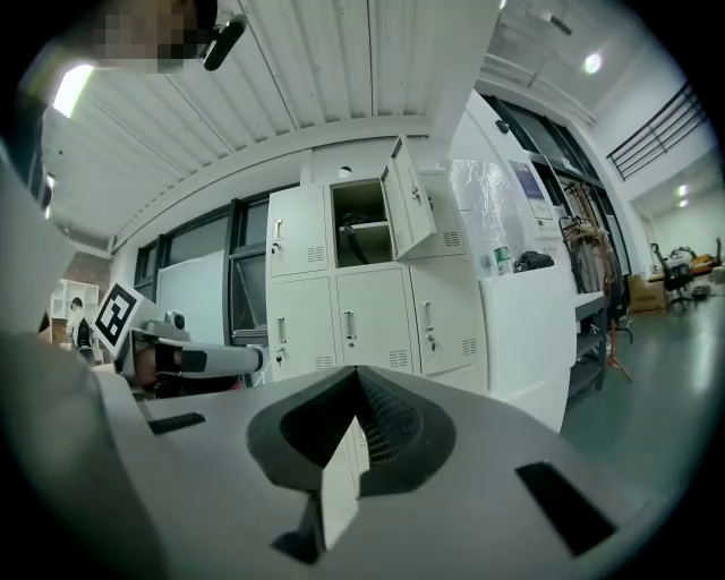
The camera sees the spot at pixel (258, 186) at a depth of 1.55 metres.
Between the spot at pixel (227, 167) and the spot at pixel (399, 304), the greater distance from the camera belongs to the spot at pixel (227, 167).
Depth-wise, of the spot at pixel (314, 301) and the spot at pixel (380, 165), the nearer is the spot at pixel (314, 301).
From where the picture was taken, the spot at pixel (427, 139) is about 1.26 metres away.
Looking through the camera, the spot at pixel (499, 156) is about 1.20 metres away.
The estimated distance from the spot at pixel (258, 186) to the spot at pixel (380, 165) is 1.31 metres.
The spot at pixel (227, 167) and the spot at pixel (499, 156) are 2.81 metres apart.
